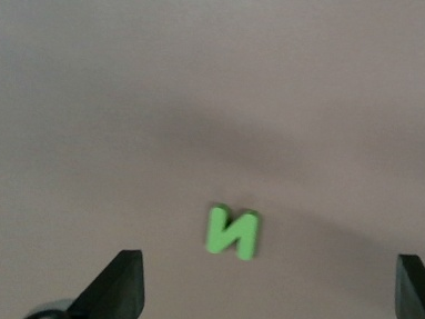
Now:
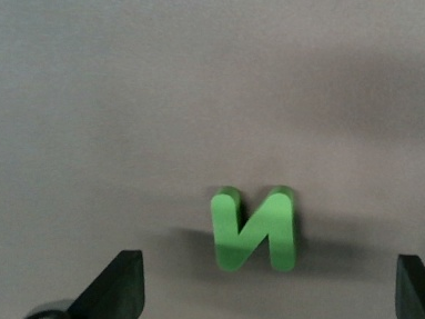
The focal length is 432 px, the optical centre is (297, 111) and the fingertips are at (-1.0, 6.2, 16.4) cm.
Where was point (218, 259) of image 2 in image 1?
[207, 245]
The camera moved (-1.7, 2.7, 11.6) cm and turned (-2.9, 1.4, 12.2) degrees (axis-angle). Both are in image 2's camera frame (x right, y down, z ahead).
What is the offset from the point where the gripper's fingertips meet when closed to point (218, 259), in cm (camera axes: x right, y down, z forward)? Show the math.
In image 1: (207, 245)
Lens distortion: small
With the camera's turn undone = (207, 245) rotated by (2.9, -1.4, -12.2) degrees = (225, 239)
Disparity in y = 239 - 259 = -20 px
Pixels from centre = 239 - 111 = 128 px
Depth = (focal length * move down - pixels from centre * move ahead) / disparity = (432 * 2.7 - 128 * 11.6) / (-20) = (1166.4 - 1484.8) / (-20) = -318.4 / (-20) = 15.9 cm
Right of the camera = (x - centre x) * depth / focal length = (218 - 297) * 15.9 / 432 = -2.9 cm
Down from the camera = (y - centre y) * depth / focal length = (259 - 111) * 15.9 / 432 = 5.4 cm
From the fingertips = (right, down, depth) - fingertips = (-2.9, 5.4, 15.9) - (-1.0, 6.2, 16.4) = (-1.9, -0.8, -0.5) cm
If I closed now, would that point be between the fingertips? yes
